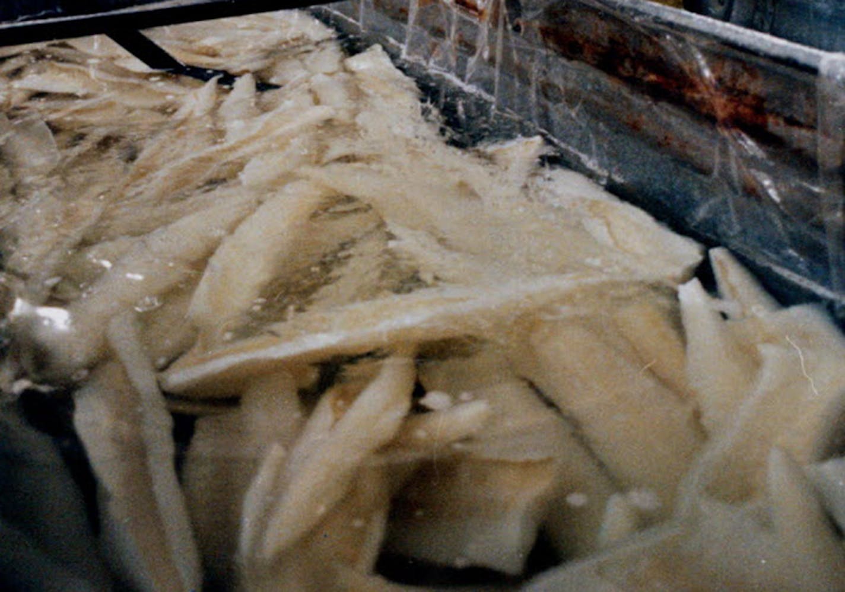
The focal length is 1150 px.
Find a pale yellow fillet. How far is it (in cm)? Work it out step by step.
Pixel: (384, 326)
Edge pixels: (161, 376), (641, 285)
Span in pixels = √((641 - 161)² + (376 - 285)²) = 489 px
True span ≈ 43.0 cm
Distance = focal length · true span / span in pixels = 1150 · 43.0 / 489 = 101.1 cm
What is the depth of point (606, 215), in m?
1.18
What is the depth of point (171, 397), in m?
0.96
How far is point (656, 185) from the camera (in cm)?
122.6
